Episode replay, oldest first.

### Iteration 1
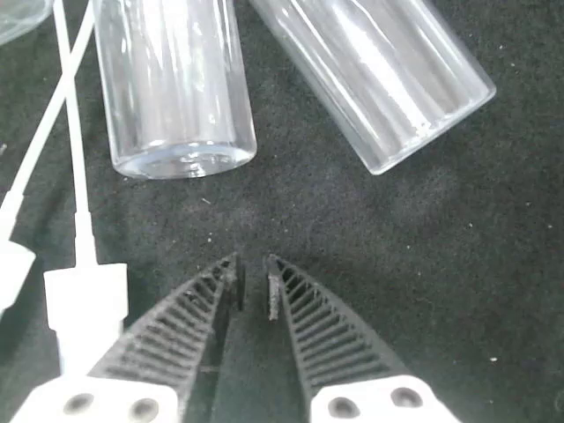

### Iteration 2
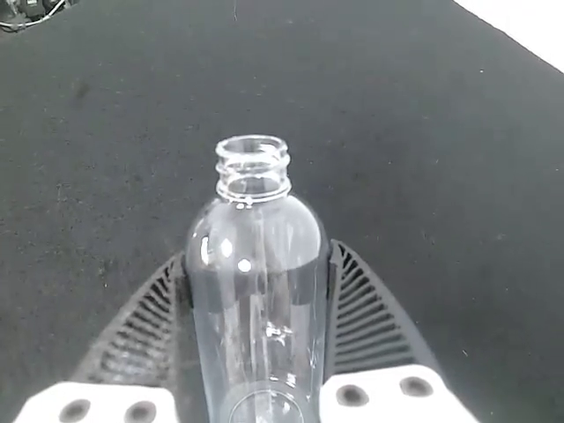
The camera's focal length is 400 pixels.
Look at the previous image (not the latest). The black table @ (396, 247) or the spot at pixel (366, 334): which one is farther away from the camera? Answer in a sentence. Of the black table @ (396, 247) and the spot at pixel (366, 334), the more distant from the viewpoint is the black table @ (396, 247).
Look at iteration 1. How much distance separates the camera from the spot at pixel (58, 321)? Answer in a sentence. The range from the camera to the spot at pixel (58, 321) is 12.0 cm.
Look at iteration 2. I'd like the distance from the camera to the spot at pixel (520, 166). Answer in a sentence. The spot at pixel (520, 166) appears at a camera distance of 27.4 cm.
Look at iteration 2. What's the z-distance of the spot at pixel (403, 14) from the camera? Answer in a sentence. From the lens, the spot at pixel (403, 14) is about 33.6 cm away.
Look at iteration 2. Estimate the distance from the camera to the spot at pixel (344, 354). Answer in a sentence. The depth of the spot at pixel (344, 354) is 8.9 cm.
